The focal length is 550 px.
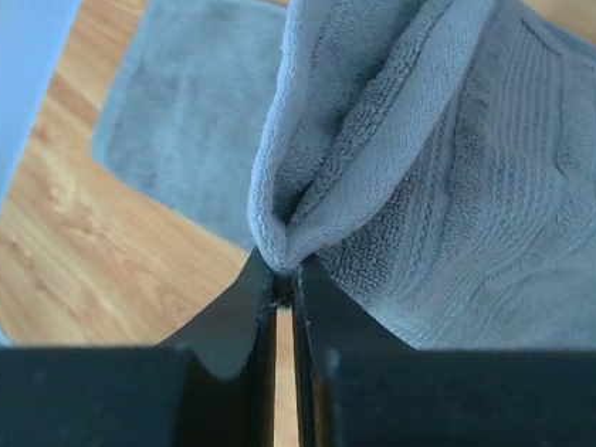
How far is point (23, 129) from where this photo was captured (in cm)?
60.2

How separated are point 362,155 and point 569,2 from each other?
24.4cm

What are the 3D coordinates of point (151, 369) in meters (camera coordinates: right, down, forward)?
(-0.009, 0.009, 0.034)

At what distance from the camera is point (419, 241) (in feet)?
0.544

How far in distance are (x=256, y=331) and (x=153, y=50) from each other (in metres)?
0.403

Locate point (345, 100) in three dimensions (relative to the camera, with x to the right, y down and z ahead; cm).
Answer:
(1.3, -3.3, 14.5)

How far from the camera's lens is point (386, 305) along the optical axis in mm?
164

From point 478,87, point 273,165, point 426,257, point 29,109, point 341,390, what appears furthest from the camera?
point 29,109

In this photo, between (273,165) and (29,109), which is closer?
(273,165)

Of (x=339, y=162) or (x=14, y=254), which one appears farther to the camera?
(x=14, y=254)

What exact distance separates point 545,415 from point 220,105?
403 mm

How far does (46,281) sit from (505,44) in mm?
471

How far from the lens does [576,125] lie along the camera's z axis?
26.1 centimetres

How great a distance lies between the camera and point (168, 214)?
46.0 centimetres

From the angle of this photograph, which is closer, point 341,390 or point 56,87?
point 341,390

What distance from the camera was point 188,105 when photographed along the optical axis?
0.430 m

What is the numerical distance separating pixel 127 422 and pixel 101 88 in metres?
0.507

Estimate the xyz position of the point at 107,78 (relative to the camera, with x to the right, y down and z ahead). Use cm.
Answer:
(-17.3, -13.2, 48.7)

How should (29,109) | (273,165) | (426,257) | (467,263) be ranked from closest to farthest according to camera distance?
1. (273,165)
2. (426,257)
3. (467,263)
4. (29,109)

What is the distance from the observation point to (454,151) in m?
0.195

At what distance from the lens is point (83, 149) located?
0.506m

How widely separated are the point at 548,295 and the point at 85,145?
16.17 inches

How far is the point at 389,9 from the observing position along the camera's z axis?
150 mm
